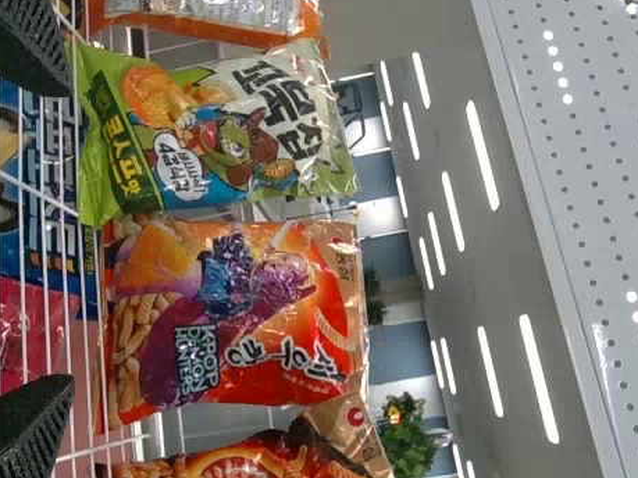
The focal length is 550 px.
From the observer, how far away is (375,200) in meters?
6.485

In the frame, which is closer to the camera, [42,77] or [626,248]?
[42,77]

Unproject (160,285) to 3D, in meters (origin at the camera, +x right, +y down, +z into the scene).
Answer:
(-0.119, 0.035, 0.406)

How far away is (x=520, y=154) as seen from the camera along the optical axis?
476 mm

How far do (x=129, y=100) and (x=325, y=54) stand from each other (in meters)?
0.218

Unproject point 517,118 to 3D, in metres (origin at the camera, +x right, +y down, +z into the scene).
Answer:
(0.172, -0.105, 0.483)

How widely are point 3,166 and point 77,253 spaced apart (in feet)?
0.289

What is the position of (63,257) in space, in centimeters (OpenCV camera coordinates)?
(-20.5, 1.5, 42.9)

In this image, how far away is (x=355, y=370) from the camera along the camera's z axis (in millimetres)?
430

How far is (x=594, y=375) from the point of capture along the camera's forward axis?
0.431m

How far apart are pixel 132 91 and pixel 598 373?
424 millimetres

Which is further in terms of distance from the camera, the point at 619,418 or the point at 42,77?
the point at 619,418

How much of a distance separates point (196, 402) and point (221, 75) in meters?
0.276

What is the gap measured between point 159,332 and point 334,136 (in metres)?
0.230

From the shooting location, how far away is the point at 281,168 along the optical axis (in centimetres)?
45.6

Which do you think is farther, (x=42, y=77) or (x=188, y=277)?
(x=188, y=277)

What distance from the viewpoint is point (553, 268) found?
453 millimetres

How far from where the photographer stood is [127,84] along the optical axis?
0.428m

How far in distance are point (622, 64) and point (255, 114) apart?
1.073ft

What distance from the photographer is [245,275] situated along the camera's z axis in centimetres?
41.6

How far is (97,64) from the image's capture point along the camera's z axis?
1.426 ft
